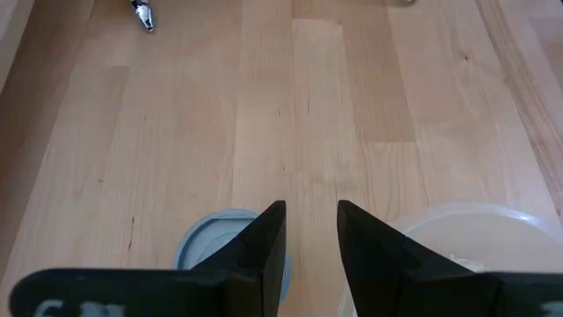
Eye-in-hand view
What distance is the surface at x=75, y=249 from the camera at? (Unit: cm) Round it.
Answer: 18 cm
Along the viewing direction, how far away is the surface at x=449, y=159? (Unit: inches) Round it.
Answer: 9 in
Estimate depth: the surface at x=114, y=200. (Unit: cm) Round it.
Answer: 20 cm
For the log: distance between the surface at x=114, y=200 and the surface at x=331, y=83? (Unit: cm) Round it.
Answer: 19 cm
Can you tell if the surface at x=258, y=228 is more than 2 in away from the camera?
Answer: yes
